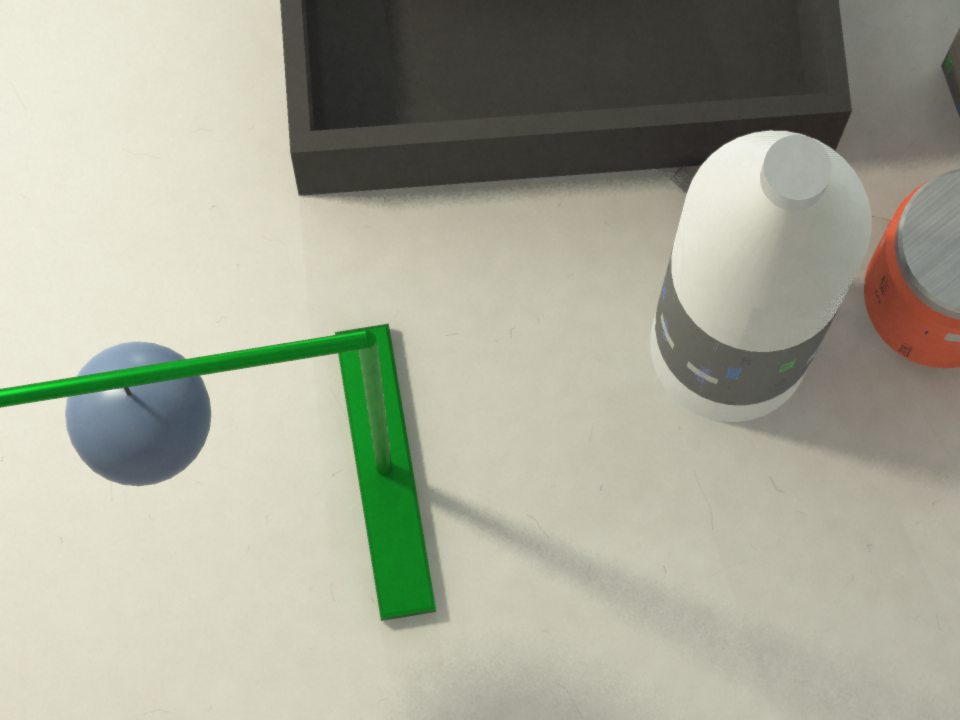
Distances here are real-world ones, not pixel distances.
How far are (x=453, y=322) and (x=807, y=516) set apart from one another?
0.724 ft

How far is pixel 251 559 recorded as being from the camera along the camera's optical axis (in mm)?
1459

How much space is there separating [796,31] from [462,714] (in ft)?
1.407

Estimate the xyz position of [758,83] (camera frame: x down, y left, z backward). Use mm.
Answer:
(-156, -157, -1523)

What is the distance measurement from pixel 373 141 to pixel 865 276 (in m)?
0.283

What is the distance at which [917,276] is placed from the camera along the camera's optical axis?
138.8 centimetres

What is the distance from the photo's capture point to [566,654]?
144.7cm

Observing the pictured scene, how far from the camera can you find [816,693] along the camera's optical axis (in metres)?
1.443

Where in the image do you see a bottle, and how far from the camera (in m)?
(757, 273), 1.238 m

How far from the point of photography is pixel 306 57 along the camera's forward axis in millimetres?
1472

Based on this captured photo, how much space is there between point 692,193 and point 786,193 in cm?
8.5

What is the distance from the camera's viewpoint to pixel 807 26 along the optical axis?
1.500m

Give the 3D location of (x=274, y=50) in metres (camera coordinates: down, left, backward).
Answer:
(-0.175, 0.116, -1.530)

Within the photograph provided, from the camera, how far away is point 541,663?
4.743 feet

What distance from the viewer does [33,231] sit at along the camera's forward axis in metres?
1.503
